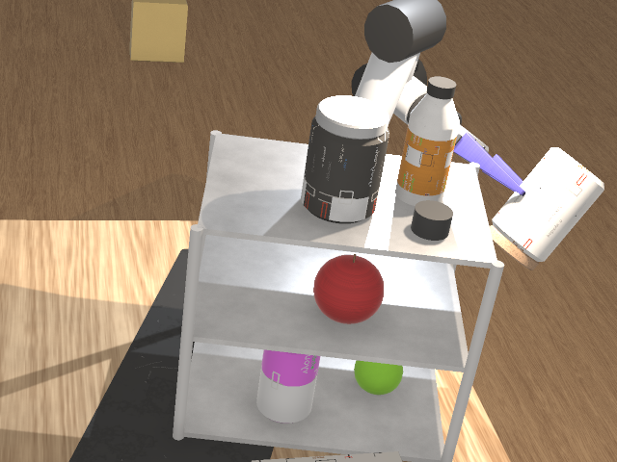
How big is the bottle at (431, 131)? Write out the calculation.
Real size ≈ 14.2 cm
Endpoints: (417, 202), (443, 77)
Size in pixels = sqrt((443 - 417)^2 + (202 - 77)^2) = 128 px
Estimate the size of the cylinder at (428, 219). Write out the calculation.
Real size ≈ 4.1 cm
Endpoints: (412, 216), (450, 224)
Size in pixels = sqrt((450 - 412)^2 + (224 - 216)^2) = 39 px
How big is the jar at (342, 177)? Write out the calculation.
Real size ≈ 13.6 cm
Endpoints: (336, 223), (355, 96)
Size in pixels = sqrt((355 - 336)^2 + (223 - 96)^2) = 128 px
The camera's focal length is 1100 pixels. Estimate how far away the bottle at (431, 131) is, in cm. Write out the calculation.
Distance = focal length * real size / size in pixels = 1100 * 14.2 / 128 = 122.0 cm
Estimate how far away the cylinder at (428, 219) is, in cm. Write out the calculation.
Distance = focal length * real size / size in pixels = 1100 * 4.1 / 39 = 115.6 cm
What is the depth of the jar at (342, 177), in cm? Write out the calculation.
Distance = focal length * real size / size in pixels = 1100 * 13.6 / 128 = 116.9 cm
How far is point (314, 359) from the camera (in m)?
1.264
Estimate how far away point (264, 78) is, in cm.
376.0
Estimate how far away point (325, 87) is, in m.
3.763
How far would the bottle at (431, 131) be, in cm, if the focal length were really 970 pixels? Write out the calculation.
Distance = focal length * real size / size in pixels = 970 * 14.2 / 128 = 107.6 cm
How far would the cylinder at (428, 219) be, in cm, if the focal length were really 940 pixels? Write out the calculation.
Distance = focal length * real size / size in pixels = 940 * 4.1 / 39 = 98.8 cm
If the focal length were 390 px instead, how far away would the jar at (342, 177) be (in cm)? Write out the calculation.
Distance = focal length * real size / size in pixels = 390 * 13.6 / 128 = 41.4 cm
